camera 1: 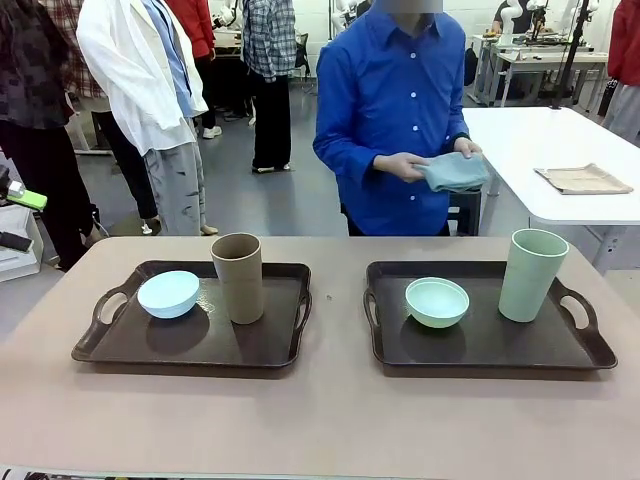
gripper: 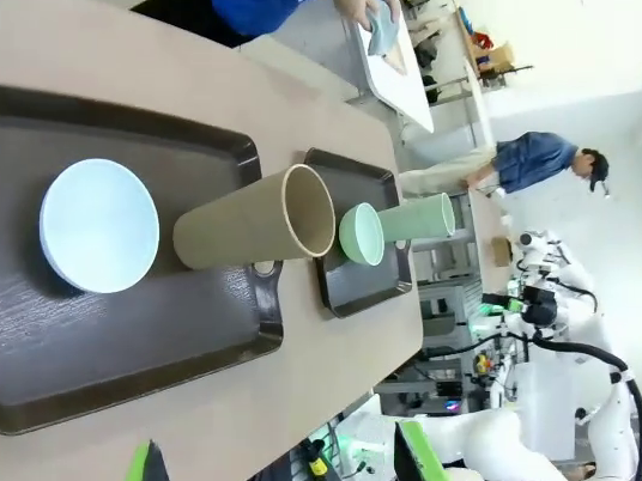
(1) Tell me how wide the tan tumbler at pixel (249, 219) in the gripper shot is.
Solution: 7.1 cm
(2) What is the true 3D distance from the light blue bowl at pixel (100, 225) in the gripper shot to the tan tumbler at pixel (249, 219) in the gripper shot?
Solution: 13.6 cm
